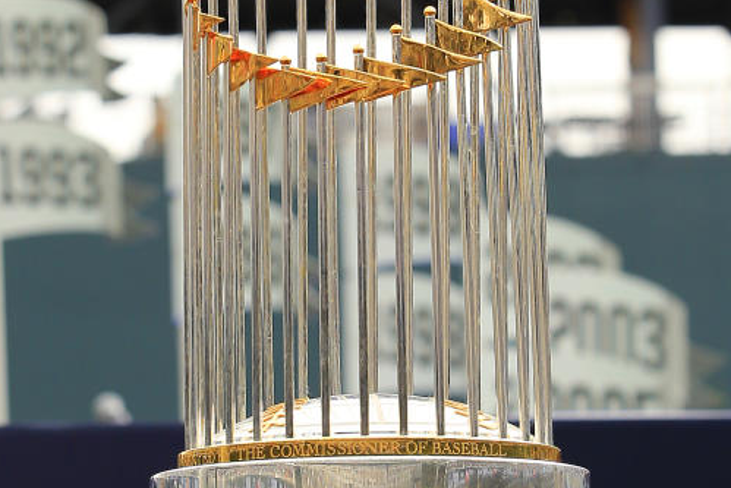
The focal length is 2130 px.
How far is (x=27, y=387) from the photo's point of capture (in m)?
13.6

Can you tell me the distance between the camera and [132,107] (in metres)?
13.9

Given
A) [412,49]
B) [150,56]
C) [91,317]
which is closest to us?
[412,49]

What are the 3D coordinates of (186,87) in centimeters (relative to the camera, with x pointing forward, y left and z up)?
(292, 25, 22)

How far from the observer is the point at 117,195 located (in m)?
9.64

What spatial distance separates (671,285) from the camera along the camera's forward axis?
14099 millimetres

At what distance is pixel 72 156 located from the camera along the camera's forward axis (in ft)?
30.7

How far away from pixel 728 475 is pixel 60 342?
33.3 feet

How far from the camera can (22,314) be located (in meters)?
13.8

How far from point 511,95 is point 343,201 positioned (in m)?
8.50

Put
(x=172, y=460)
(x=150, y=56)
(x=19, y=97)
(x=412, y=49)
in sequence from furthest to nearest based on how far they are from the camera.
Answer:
(x=150, y=56) > (x=19, y=97) > (x=172, y=460) > (x=412, y=49)

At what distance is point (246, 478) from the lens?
2634 mm

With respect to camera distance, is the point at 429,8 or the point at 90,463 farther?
the point at 90,463

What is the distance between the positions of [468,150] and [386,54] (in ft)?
21.4

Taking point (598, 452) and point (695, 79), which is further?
point (695, 79)

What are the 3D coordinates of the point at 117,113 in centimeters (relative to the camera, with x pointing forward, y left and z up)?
(1380, 161, 85)

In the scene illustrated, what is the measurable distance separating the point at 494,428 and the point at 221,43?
24.7 inches

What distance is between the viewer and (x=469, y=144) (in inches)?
115

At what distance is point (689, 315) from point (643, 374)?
4829 mm

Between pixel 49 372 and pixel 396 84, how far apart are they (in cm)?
1115

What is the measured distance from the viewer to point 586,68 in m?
24.1

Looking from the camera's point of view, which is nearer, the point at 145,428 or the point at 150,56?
the point at 145,428

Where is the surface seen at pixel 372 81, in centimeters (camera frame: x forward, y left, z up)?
(276, -1, 21)
